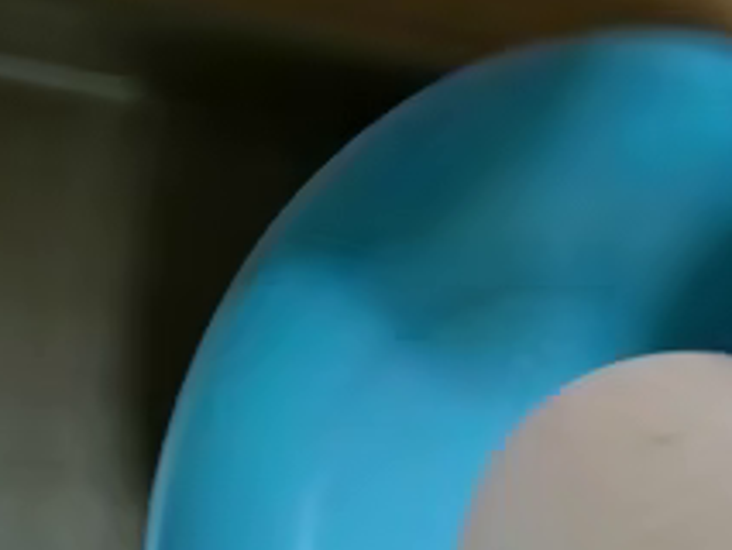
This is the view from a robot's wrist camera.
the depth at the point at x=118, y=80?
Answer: ~8.7 in
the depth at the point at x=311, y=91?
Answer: ~9.2 in
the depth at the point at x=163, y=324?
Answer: ~8.6 in
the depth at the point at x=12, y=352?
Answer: ~8.2 in
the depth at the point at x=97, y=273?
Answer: ~8.4 in
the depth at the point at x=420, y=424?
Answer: ~9.3 in
